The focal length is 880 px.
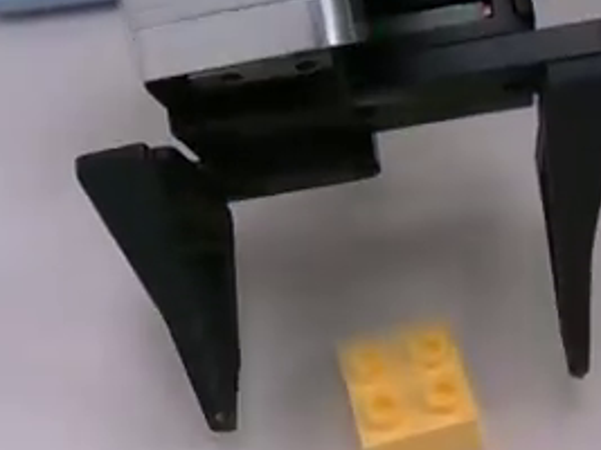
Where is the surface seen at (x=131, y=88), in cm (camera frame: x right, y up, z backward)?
(-7.2, 5.8, -40.8)

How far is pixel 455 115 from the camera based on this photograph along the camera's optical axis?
0.225 m

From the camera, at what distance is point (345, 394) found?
0.857 ft

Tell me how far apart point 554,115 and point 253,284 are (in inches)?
5.25

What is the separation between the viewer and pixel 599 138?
0.204m

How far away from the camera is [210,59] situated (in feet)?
0.563

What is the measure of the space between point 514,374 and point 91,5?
1.029 feet

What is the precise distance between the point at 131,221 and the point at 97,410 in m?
0.079

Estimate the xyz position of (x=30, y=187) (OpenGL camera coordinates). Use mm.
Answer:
(-104, 13, -368)

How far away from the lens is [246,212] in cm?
33.2

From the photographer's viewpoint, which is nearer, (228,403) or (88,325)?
(228,403)

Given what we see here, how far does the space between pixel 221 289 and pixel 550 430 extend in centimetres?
10.1

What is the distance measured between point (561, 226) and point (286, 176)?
0.078m

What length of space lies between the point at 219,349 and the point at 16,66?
252mm

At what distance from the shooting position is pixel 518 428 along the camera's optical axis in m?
0.239

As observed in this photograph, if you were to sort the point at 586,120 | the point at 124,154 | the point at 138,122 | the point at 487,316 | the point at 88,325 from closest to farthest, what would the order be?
the point at 586,120 < the point at 124,154 < the point at 487,316 < the point at 88,325 < the point at 138,122

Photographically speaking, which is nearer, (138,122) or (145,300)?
(145,300)

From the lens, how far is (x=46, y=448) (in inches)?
10.63

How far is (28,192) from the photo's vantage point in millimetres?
366

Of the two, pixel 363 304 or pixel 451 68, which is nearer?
pixel 451 68

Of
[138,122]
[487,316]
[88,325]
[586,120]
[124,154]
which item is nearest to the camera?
[586,120]

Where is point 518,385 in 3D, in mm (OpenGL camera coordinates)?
(64, -47, -250)

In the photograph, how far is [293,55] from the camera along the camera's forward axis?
0.170 meters
